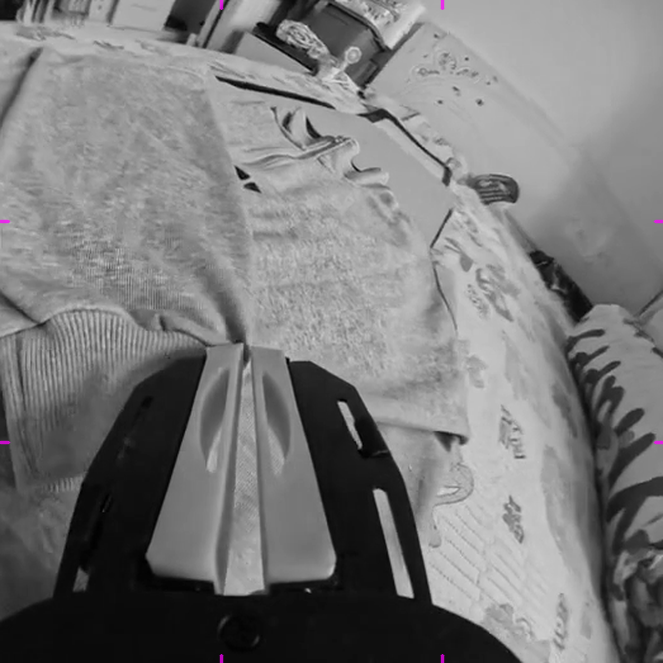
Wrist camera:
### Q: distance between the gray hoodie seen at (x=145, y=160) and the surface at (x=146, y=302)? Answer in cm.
20.5 cm.

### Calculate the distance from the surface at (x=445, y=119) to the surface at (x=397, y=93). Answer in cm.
40.9 cm.

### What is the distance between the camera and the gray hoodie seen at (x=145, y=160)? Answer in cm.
32.5 cm.

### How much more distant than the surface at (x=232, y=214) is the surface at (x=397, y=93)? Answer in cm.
208.0 cm.

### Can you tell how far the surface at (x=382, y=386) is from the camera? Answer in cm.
34.8 cm.

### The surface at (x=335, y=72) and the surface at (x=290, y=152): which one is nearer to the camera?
The surface at (x=290, y=152).

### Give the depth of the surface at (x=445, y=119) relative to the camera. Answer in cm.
240.2 cm.

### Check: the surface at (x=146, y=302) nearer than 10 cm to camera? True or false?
False.

